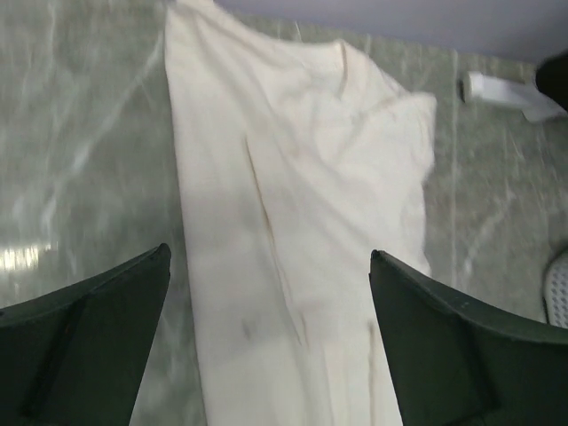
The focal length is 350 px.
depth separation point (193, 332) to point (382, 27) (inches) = 4.3
